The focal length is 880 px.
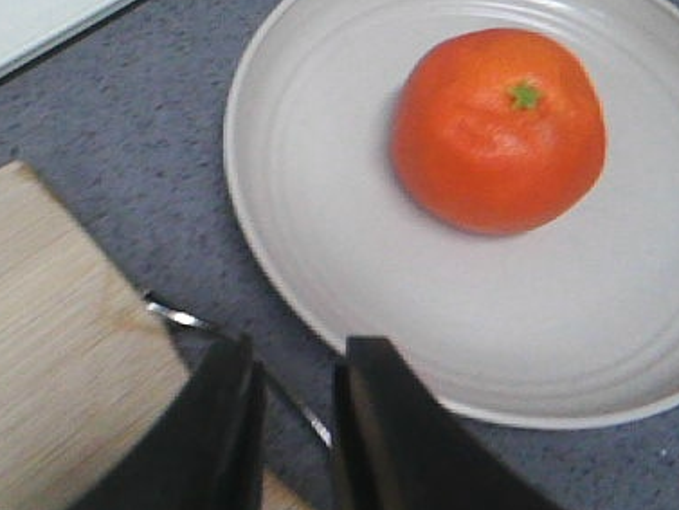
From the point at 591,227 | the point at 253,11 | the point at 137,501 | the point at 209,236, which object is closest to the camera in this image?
the point at 137,501

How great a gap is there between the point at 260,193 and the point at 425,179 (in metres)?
0.059

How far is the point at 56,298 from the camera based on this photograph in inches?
10.98

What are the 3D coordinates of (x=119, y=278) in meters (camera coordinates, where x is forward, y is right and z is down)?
(0.285, -0.071, 0.008)

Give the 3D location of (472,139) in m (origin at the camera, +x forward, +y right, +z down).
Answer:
(0.280, 0.042, -0.037)

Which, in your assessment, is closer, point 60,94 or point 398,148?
point 398,148

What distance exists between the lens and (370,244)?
0.319 metres

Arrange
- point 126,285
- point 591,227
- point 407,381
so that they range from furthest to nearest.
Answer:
point 591,227, point 126,285, point 407,381

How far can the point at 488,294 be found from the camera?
31.8 centimetres

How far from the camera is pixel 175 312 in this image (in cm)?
29.0

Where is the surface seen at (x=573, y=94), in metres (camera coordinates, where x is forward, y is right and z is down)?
(0.286, 0.075, -0.052)

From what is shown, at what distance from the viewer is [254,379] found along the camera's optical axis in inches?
4.56

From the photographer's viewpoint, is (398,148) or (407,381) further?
(398,148)

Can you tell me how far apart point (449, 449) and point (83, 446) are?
0.195 meters

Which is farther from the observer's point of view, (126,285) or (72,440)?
(126,285)

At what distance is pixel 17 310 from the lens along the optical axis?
0.276 metres

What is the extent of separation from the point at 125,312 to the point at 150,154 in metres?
0.071

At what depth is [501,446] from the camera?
0.297 m

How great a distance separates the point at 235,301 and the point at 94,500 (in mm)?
226

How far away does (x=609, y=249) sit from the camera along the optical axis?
332 mm

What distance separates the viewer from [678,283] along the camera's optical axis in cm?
32.5

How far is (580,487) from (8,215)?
0.206 metres

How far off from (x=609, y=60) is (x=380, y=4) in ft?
0.317
